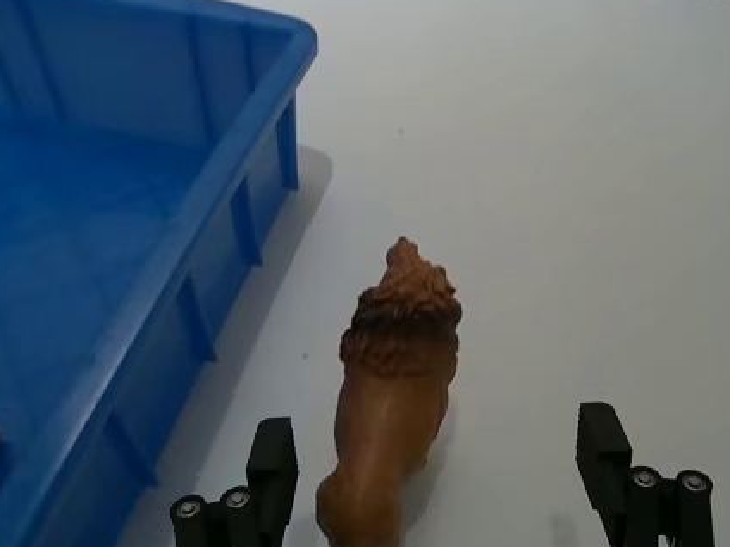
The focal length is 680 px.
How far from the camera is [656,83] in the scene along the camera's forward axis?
37.9 cm

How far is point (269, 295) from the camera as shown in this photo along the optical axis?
27.5cm

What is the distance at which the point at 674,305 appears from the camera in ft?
0.914

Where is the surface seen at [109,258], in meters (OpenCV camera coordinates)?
(-0.103, -0.006, 0.283)

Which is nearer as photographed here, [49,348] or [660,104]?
[49,348]

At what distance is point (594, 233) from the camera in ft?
1.001

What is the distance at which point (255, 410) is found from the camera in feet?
0.795

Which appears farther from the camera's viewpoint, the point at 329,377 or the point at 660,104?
the point at 660,104

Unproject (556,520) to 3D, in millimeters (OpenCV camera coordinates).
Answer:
(63, 81, 220)

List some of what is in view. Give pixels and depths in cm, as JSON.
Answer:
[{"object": "brown doll", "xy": [389, 403], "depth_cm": 18.2}]

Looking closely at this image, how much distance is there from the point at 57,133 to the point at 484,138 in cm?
20.5

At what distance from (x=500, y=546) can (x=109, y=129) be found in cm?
25.1

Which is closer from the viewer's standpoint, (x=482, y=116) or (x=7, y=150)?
(x=7, y=150)

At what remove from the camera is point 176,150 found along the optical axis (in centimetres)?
32.1

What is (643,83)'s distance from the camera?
37.9 cm

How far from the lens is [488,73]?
14.97 inches

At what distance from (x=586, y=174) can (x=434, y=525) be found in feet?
0.633

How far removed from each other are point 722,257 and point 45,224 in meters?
0.296
